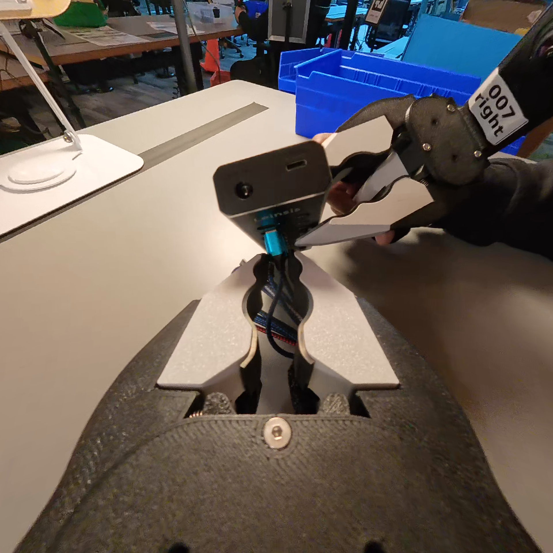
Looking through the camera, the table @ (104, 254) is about 0.251 m away.
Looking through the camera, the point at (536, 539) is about 0.141 m away.
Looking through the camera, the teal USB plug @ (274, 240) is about 0.134 m away.
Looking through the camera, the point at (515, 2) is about 0.618 m away.
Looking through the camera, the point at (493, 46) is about 0.550 m away.
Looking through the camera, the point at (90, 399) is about 0.169 m away.
